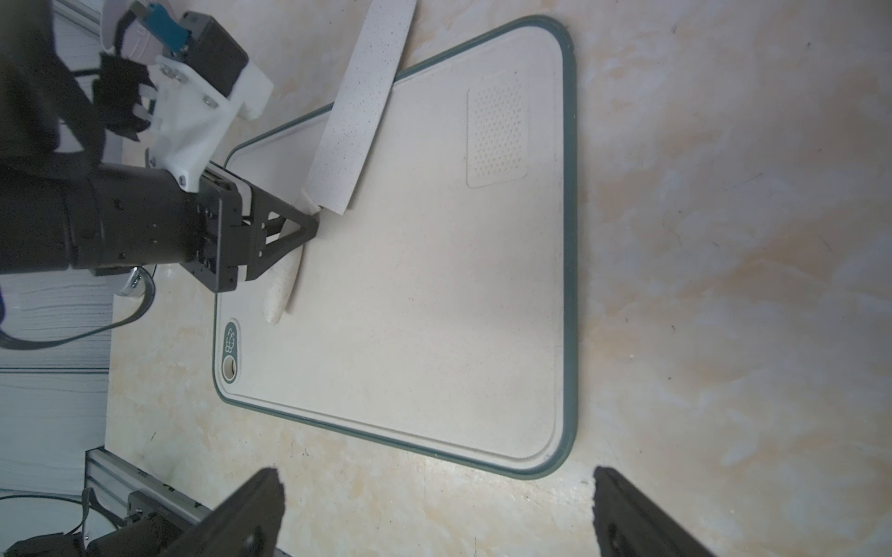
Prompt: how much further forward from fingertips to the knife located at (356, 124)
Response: Still 9.8 in.

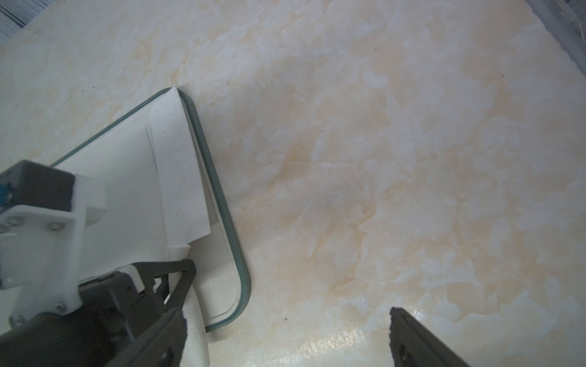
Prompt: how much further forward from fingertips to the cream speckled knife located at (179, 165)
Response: Still 6.7 in.

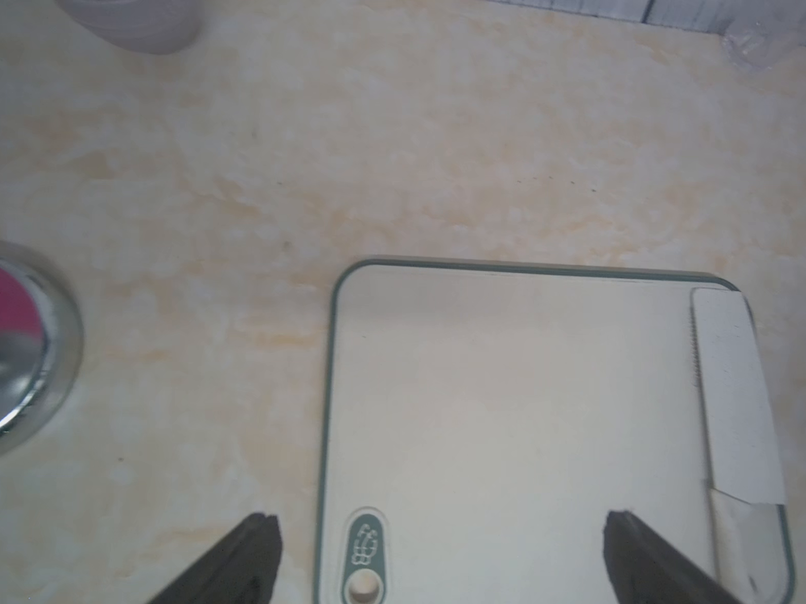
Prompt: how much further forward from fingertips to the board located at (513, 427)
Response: Still 6.1 in.

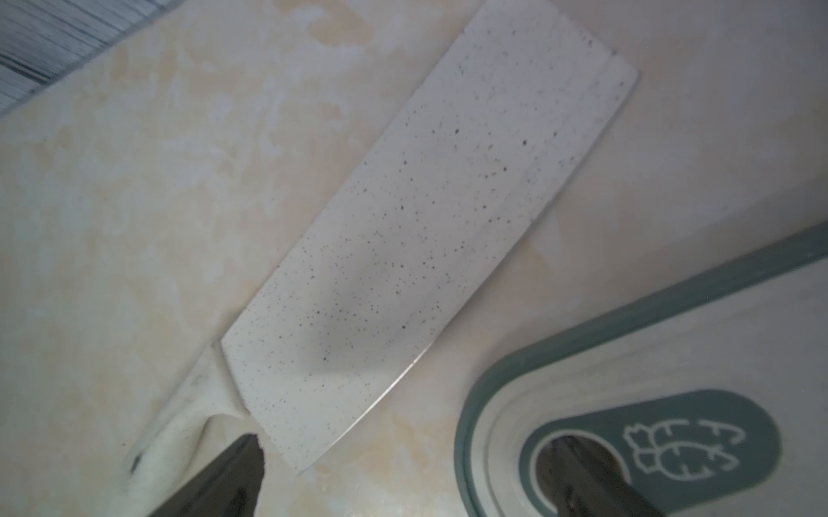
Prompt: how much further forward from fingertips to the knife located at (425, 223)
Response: Still 1.9 in.

